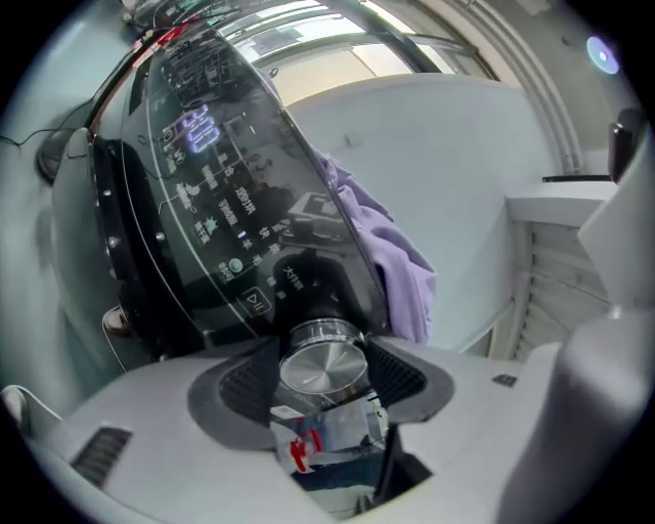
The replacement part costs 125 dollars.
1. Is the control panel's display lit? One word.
Yes
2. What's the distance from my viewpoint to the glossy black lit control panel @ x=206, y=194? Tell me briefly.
Maybe 7.2 cm.
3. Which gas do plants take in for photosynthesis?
Carbon dioxide
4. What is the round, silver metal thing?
It is a control dial.
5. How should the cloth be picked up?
Pinch a loose fold of it and lift gently.
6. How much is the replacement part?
125 dollars
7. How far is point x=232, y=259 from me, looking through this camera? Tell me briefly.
Looks like 8.1 cm.
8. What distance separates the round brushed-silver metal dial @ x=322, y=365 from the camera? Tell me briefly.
Around 8.5 cm.
